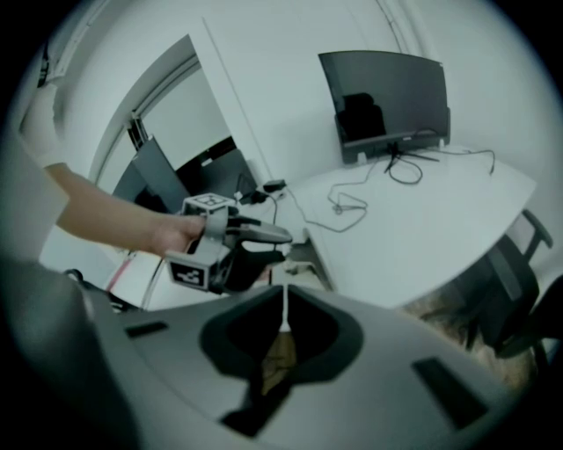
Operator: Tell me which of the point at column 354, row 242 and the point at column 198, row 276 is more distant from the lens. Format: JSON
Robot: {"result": "point at column 354, row 242"}
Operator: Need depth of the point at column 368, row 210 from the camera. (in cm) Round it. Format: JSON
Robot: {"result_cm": 31}
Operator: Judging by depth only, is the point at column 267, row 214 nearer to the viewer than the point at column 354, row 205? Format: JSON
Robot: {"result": false}
